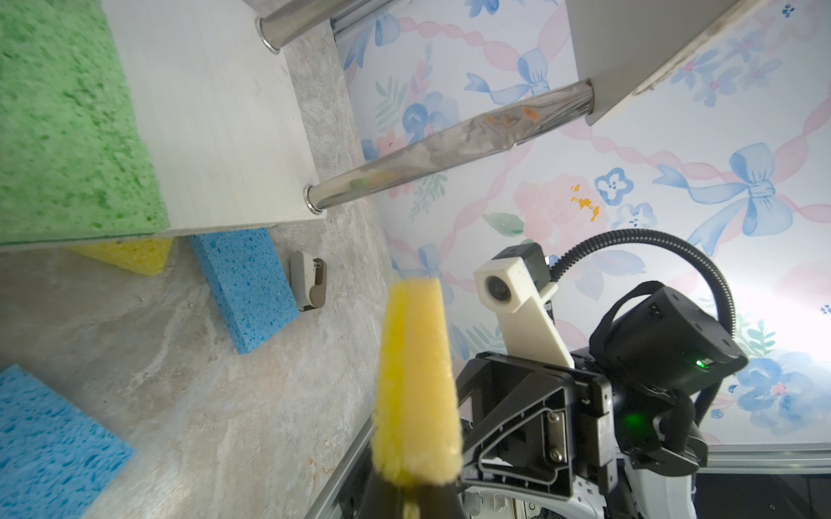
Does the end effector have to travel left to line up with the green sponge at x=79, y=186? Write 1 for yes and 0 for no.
1
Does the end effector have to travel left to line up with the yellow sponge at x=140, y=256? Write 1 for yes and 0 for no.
1
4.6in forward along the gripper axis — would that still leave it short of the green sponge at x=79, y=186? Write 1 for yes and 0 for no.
0
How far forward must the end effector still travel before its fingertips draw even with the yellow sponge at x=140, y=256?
Close to 11.8cm.
